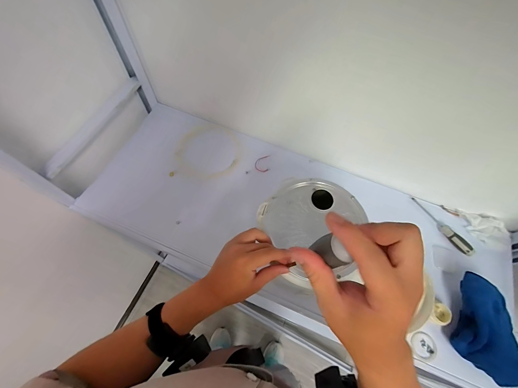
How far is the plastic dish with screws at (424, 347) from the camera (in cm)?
52.9
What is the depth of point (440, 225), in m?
0.63
